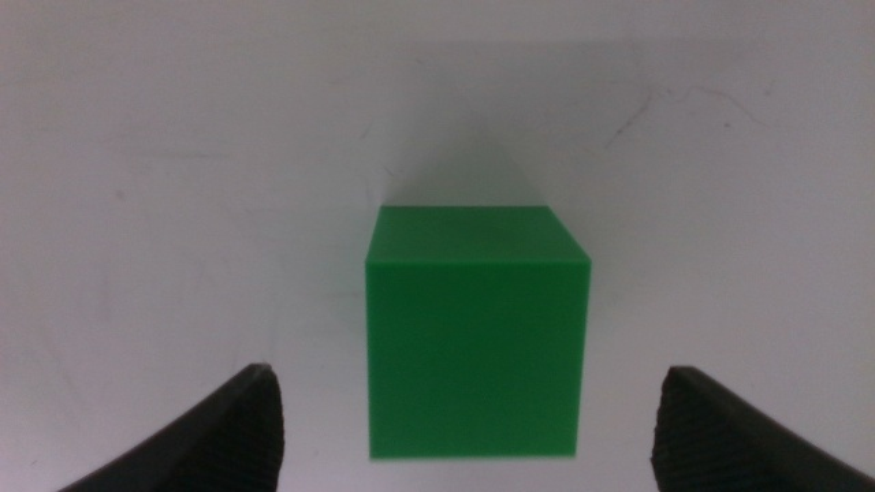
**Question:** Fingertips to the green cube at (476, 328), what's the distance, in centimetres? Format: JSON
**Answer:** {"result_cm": 2}

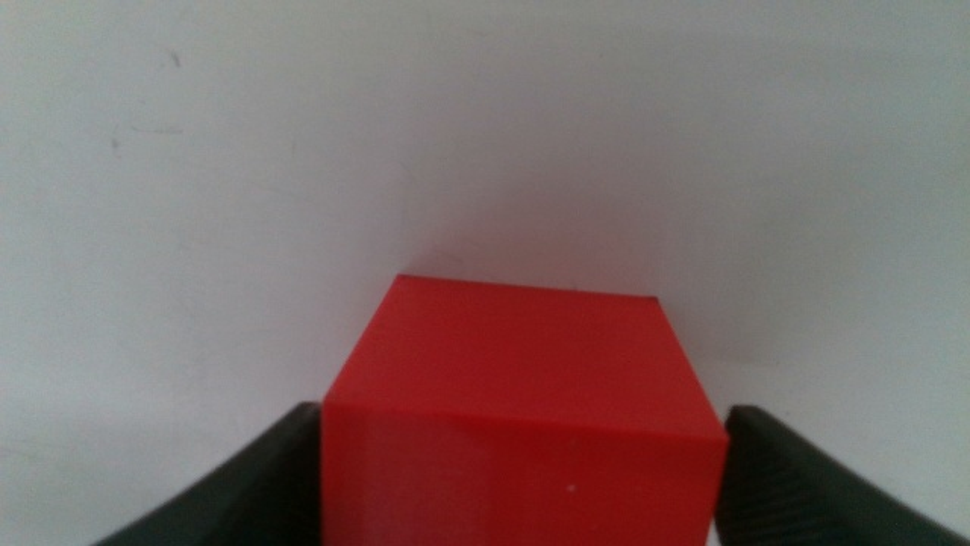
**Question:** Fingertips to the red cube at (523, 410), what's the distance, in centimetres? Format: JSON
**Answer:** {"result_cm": 3}

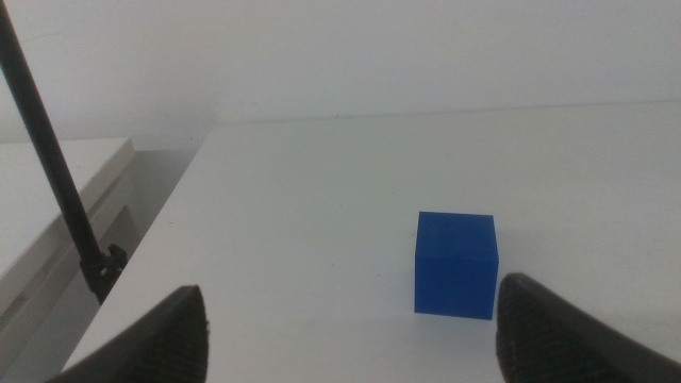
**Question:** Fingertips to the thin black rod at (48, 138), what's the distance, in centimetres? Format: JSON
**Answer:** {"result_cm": 39}

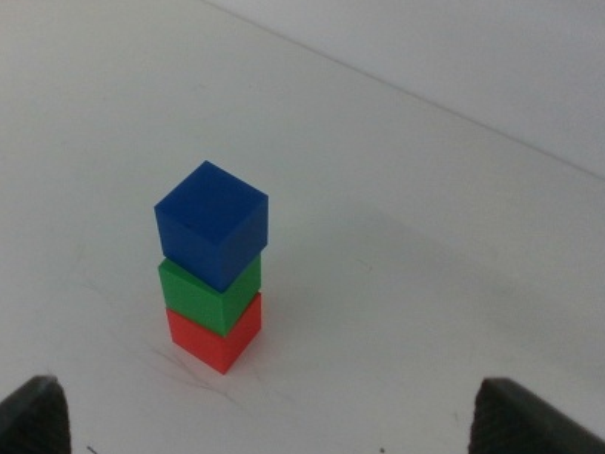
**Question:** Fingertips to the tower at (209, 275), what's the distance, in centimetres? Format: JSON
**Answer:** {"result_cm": 30}

